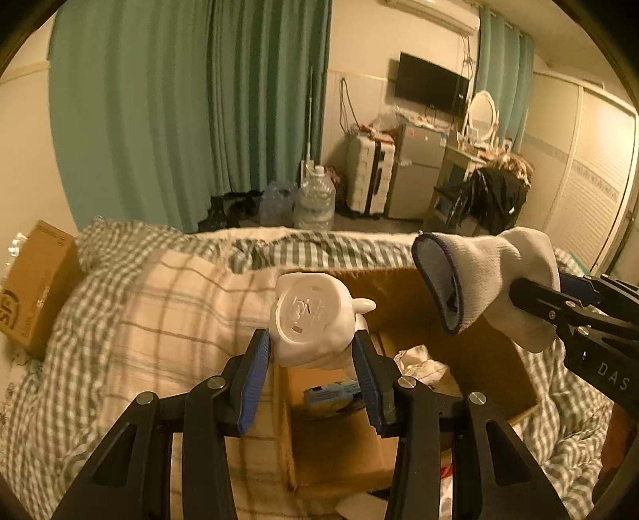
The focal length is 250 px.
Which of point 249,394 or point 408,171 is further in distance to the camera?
point 408,171

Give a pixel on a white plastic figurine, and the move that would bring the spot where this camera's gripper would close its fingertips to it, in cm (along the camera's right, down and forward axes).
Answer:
(310, 332), offset (0.0, -0.8, -2.0)

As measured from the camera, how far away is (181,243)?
39.1 centimetres

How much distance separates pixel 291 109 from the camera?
1.708 m

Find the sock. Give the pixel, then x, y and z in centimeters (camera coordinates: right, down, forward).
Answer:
(479, 288), at (9.1, 0.8, 10.9)

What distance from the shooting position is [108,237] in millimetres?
381

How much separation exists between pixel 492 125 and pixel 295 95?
6.301 ft

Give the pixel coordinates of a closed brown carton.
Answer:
[32,288]

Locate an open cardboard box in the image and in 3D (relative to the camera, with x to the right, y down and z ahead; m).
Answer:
(340, 452), at (0.029, 0.175, 0.194)

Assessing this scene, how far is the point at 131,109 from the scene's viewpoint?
613 mm

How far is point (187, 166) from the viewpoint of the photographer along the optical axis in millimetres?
1316

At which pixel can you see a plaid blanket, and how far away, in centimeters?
(180,312), 25.4 centimeters

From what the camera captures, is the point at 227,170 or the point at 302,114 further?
the point at 227,170

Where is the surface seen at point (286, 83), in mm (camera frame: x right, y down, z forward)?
(-194, -1541, 1548)

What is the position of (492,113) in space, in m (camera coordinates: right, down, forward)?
(1.774, -1.558, 1.503)

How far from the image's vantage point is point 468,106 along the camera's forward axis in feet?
4.907

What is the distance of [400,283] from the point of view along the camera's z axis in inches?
9.87

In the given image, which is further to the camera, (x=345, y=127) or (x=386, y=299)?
(x=345, y=127)

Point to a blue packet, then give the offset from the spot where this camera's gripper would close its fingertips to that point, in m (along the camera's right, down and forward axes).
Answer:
(332, 396), offset (0.019, 0.071, 0.063)

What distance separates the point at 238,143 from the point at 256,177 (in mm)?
365

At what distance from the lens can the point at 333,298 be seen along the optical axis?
0.113 m

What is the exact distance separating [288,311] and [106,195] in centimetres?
90.5

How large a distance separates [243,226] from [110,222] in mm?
1288
